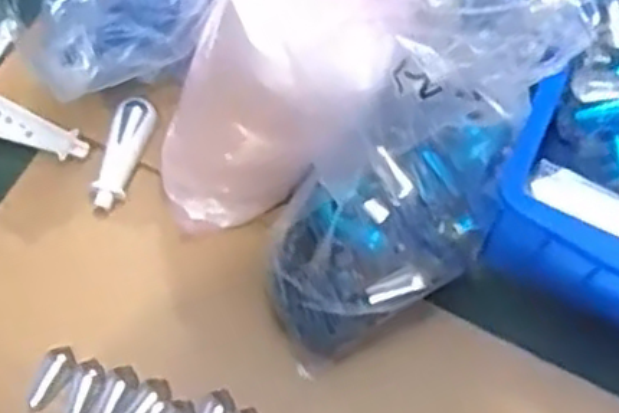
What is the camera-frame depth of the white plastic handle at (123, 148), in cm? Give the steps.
Opposite edges: (141, 97), (103, 213)
Real size across the view: about 7.4 cm
Size in pixels = sqrt((141 - 103)^2 + (213 - 97)^2) = 122 px
Focal length: about 950 px
Depth = focal length * real size / size in pixels = 950 * 7.4 / 122 = 57.6 cm
